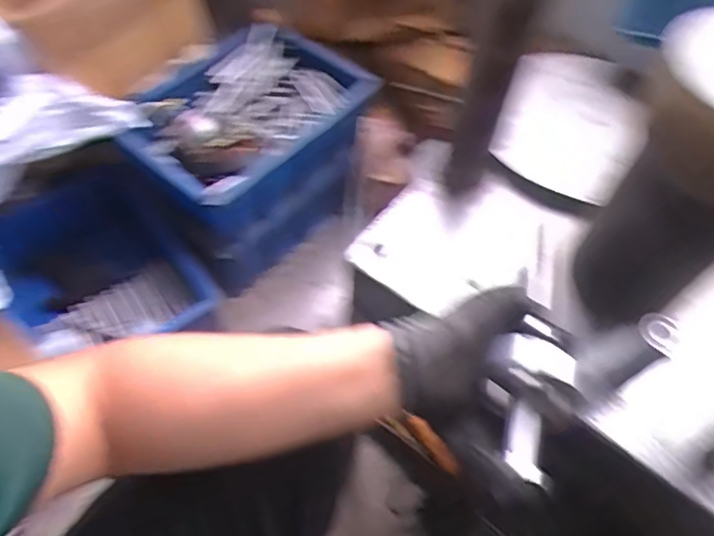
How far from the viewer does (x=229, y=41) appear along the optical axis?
1002mm

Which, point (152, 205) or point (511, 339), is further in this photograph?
point (152, 205)

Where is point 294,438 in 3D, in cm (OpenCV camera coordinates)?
(-4.8, 13.1, 41.0)

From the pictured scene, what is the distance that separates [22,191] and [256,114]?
0.460 meters

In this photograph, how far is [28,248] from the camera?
1.041 metres

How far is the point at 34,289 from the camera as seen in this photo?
105.9cm

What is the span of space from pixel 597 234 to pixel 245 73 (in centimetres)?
75.3

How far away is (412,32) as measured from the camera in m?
1.100

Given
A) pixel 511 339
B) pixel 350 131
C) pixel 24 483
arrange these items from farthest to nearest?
pixel 350 131 → pixel 511 339 → pixel 24 483

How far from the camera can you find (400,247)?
623 millimetres

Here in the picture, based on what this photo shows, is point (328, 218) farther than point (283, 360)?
Yes

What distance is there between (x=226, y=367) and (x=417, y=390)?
14.9 cm

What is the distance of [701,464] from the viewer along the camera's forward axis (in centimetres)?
47.4

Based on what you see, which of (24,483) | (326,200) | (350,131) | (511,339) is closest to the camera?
(24,483)

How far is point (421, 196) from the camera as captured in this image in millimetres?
612

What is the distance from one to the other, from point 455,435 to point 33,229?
874mm

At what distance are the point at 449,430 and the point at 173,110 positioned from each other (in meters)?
0.697

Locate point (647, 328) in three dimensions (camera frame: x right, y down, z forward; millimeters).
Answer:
(246, 51, 450)

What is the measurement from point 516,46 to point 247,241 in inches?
23.87

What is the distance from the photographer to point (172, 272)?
40.76 inches

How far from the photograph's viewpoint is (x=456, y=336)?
1.306 ft

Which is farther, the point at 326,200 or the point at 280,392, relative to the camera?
the point at 326,200

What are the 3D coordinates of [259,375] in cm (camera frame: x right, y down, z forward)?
(-7.5, 8.3, 41.0)
